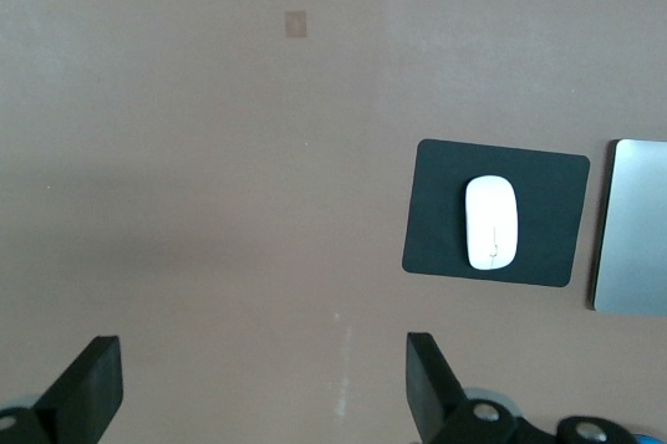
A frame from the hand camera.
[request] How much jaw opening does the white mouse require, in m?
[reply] 0.058 m.
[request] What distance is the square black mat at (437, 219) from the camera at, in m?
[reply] 0.574 m.
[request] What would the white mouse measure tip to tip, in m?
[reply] 0.109 m.
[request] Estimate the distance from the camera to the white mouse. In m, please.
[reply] 0.549 m.
